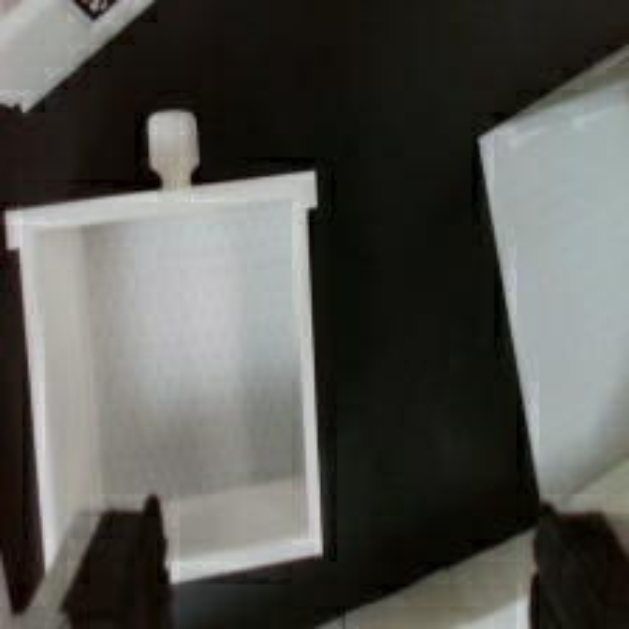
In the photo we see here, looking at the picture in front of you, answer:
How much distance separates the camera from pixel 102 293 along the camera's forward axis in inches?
8.05

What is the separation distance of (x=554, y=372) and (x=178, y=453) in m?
0.186

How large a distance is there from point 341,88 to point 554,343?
12.7 centimetres

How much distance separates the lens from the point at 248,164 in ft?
0.677

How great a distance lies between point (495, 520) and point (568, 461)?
41 mm

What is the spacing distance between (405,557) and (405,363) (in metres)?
0.055

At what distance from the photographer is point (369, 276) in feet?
0.701

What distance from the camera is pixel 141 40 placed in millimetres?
200

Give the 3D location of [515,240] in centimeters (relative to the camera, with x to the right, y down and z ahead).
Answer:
(9.6, -1.9, 21.7)

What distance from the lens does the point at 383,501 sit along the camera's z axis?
0.724 ft

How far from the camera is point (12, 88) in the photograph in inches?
7.23

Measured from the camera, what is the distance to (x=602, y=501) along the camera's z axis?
0.732 ft

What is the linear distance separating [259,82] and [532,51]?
13.0cm

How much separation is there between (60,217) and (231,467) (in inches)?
3.76

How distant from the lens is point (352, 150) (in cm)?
21.0

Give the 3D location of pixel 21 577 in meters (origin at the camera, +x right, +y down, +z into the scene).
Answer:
(-0.141, 0.071, 0.209)

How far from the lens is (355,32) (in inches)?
8.14

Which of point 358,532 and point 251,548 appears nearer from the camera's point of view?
point 251,548

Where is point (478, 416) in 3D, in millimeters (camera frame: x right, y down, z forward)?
(80, 30, 222)

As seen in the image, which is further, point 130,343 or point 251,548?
point 130,343
